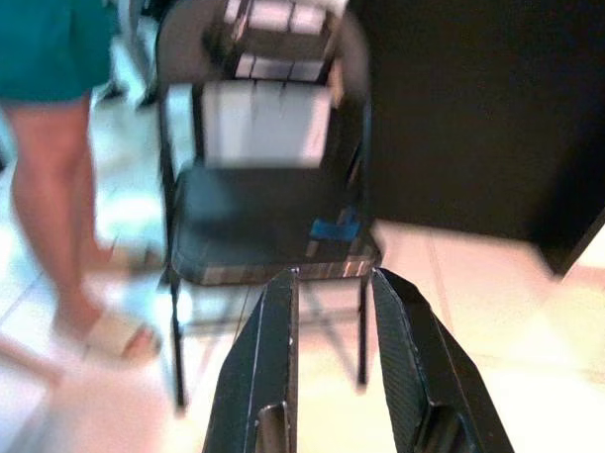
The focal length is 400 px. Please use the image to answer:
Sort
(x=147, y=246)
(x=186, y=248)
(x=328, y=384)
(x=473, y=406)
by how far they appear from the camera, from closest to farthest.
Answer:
(x=473, y=406) → (x=186, y=248) → (x=328, y=384) → (x=147, y=246)

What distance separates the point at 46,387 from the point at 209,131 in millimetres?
681

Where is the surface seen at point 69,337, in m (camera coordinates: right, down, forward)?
(-0.536, 0.257, 0.932)

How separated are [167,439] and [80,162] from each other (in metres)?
0.589

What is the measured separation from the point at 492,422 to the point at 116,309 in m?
1.090

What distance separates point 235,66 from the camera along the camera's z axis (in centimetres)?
76.8

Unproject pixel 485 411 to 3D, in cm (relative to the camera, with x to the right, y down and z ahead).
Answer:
(3.0, 3.1, 6.6)

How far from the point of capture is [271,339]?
7.9cm

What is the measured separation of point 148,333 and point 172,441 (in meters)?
0.272

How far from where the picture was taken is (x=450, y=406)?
2.61 inches

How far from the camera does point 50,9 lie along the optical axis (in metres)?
0.614

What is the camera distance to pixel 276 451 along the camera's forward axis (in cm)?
7.0

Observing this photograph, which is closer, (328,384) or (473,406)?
(473,406)

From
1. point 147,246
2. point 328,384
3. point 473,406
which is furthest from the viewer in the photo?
point 147,246

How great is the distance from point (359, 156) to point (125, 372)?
71.9cm

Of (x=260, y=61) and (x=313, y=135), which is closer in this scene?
(x=260, y=61)

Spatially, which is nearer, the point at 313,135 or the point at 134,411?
the point at 134,411

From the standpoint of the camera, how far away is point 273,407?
66 millimetres

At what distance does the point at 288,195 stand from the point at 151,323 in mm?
478

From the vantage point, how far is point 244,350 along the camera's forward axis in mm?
78

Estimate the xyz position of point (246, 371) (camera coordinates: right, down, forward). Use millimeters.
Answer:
(-10, 26, 73)

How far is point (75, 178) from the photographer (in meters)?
0.858

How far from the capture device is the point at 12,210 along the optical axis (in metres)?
0.835
